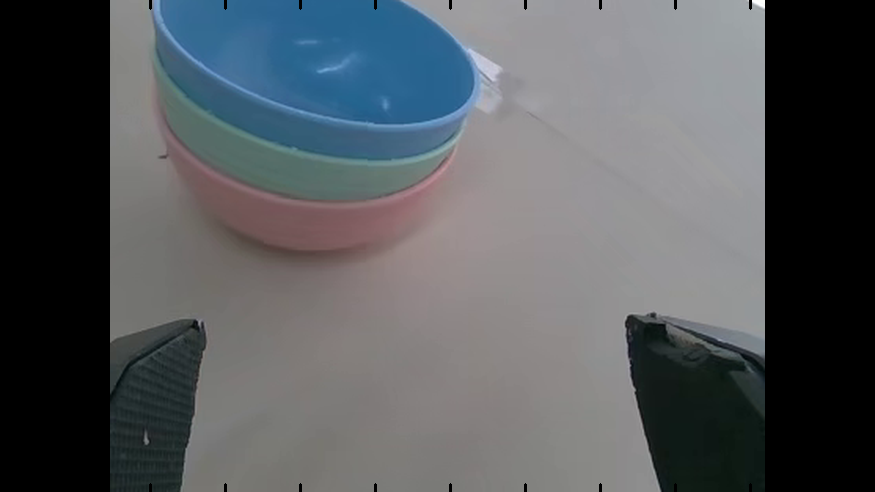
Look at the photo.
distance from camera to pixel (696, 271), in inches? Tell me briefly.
The depth is 14.6 inches.
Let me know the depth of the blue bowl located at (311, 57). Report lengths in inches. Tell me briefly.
I'd estimate 12.0 inches.
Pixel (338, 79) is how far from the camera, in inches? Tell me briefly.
Roughly 12.2 inches from the viewpoint.
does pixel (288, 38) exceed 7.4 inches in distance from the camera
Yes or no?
Yes.
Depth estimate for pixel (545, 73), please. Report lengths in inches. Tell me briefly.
Estimated at 18.6 inches.
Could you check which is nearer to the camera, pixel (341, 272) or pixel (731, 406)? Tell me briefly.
Pixel (731, 406).
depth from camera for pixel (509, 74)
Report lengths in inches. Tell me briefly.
It's about 17.9 inches away.
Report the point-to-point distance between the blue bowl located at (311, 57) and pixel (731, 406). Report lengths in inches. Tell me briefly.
It's about 10.8 inches.
